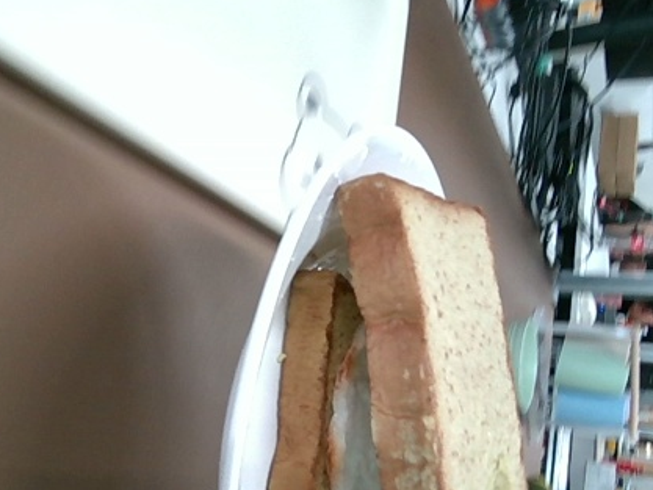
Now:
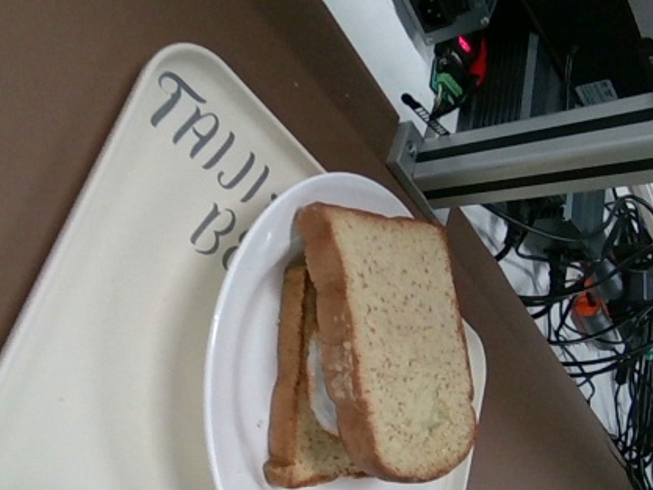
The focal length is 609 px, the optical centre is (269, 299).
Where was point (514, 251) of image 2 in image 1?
out of view
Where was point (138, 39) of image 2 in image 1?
out of view
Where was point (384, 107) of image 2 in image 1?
out of view
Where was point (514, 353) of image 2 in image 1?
[429, 10]
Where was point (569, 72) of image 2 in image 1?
out of view
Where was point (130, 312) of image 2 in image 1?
out of view
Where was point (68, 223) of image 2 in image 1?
out of view
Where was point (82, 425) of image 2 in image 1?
out of view
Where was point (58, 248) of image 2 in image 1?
out of view
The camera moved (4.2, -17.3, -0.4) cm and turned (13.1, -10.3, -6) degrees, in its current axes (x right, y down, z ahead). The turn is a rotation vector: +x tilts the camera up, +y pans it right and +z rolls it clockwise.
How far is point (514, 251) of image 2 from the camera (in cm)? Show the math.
In image 1: out of view, so can't triangulate
Depth by eye ≈ 58.6 cm
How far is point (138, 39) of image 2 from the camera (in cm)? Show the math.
In image 1: out of view, so can't triangulate
Depth by eye ≈ 27.2 cm
